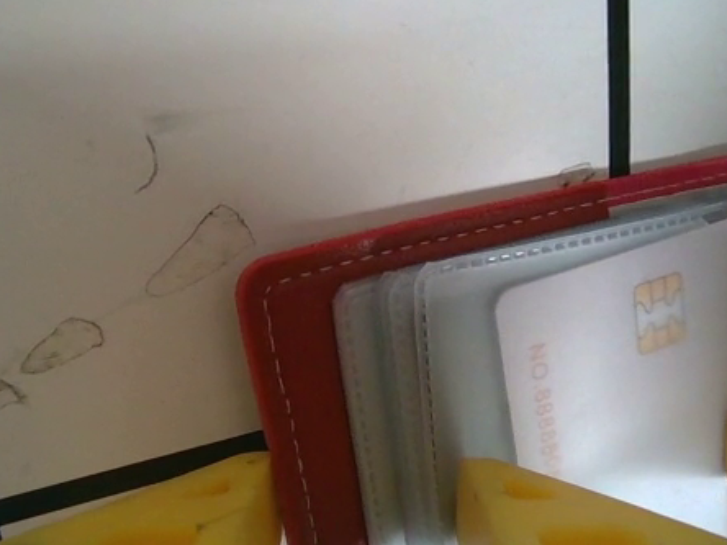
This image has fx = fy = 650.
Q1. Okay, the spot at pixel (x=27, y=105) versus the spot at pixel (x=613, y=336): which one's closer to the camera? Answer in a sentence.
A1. Out of the spot at pixel (x=27, y=105) and the spot at pixel (x=613, y=336), closest to the camera is the spot at pixel (x=27, y=105).

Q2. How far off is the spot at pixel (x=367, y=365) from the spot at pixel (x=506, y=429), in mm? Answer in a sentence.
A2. Taking depth into account, the spot at pixel (x=506, y=429) and the spot at pixel (x=367, y=365) are 24 mm apart.

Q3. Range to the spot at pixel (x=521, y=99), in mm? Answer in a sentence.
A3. The camera depth at the spot at pixel (x=521, y=99) is 93 mm.

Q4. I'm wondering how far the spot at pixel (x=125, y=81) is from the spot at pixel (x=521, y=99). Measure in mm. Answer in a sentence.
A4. Measured in 3D, the distance from the spot at pixel (x=521, y=99) to the spot at pixel (x=125, y=81) is 54 mm.

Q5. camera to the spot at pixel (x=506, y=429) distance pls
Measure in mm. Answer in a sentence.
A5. From where the picture was taken, the spot at pixel (x=506, y=429) is about 96 mm away.

